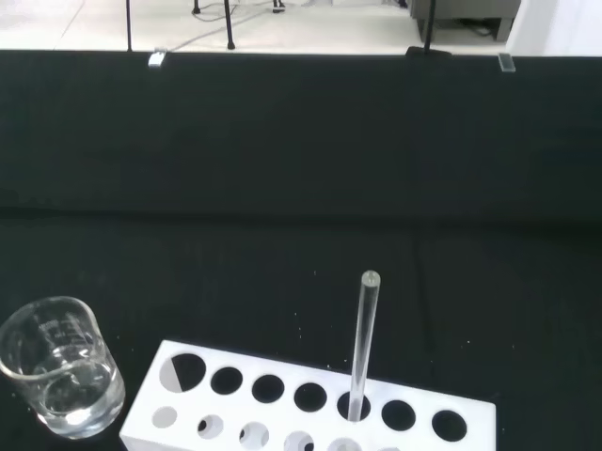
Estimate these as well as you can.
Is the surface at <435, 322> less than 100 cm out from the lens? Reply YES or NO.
YES
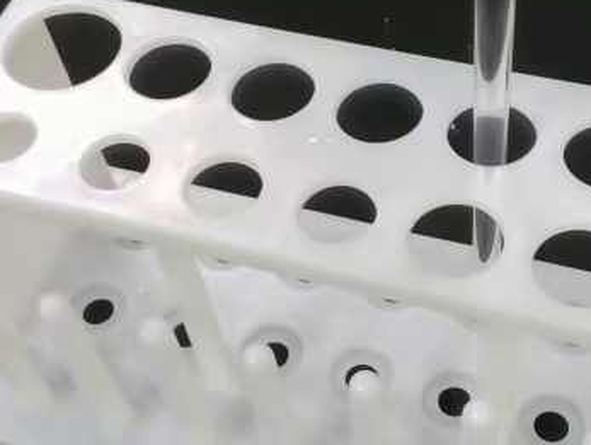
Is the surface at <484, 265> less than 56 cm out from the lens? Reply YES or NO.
YES
